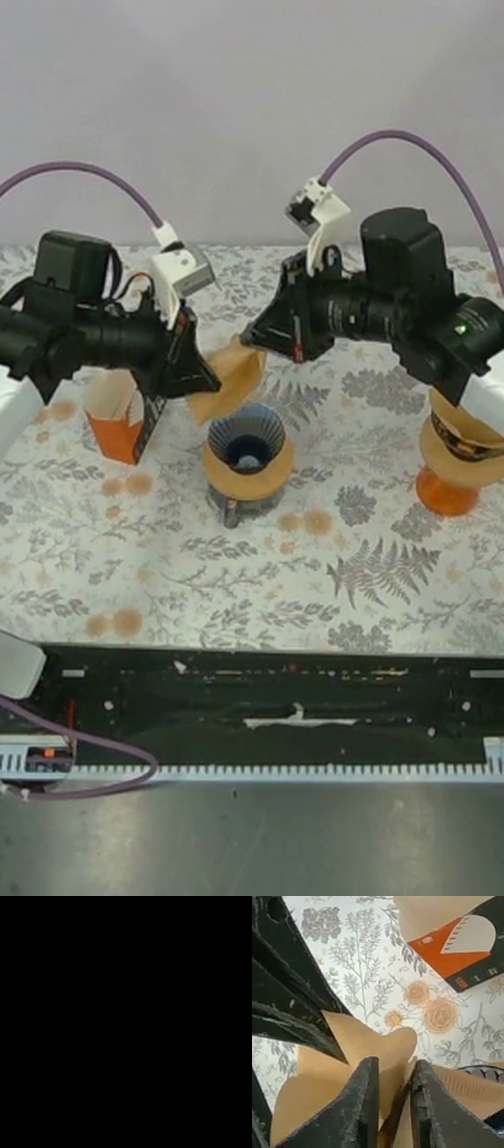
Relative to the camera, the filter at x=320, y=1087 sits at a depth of 20.9 centimeters.
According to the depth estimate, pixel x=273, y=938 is 16.5 centimeters from the camera.
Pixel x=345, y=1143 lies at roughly 8.4 centimeters from the camera.
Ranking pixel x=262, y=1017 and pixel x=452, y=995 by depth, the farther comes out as pixel x=452, y=995.
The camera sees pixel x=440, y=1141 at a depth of 8.4 centimeters.
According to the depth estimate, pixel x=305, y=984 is 17.8 centimeters from the camera.
